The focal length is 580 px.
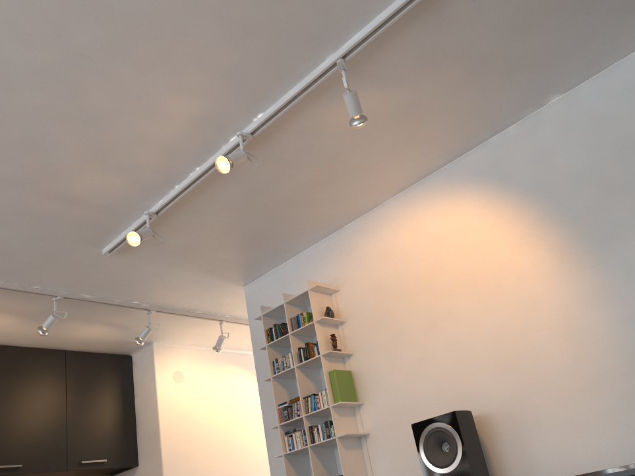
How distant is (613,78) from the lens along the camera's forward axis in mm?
3006

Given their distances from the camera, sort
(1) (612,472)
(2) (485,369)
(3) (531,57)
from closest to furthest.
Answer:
(1) (612,472) → (3) (531,57) → (2) (485,369)

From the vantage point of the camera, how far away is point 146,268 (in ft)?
13.4

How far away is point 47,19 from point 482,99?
204cm

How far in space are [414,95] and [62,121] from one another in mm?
1658

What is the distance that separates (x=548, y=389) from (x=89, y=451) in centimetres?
388

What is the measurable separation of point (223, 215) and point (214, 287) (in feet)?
3.61

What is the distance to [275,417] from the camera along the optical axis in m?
4.12

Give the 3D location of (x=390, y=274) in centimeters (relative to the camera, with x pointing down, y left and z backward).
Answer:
(23, -47, -370)

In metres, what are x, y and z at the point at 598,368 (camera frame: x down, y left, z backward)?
(0.62, -1.34, -2.72)

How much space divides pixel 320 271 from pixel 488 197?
52.1 inches

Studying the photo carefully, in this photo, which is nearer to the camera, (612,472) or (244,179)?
(612,472)

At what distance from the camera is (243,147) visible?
2.88m

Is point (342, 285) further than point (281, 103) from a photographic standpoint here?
Yes

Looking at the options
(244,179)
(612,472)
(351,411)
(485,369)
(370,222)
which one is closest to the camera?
(612,472)

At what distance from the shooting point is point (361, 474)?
342 cm

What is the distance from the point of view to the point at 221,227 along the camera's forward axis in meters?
3.77

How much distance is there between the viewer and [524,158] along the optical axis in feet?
10.6

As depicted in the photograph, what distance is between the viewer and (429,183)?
365 cm

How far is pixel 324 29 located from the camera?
2.48m

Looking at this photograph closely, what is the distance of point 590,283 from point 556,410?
648mm

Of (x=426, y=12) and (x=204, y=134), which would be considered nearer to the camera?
(x=426, y=12)

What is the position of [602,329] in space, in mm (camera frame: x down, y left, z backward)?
(440, -1364, -2749)
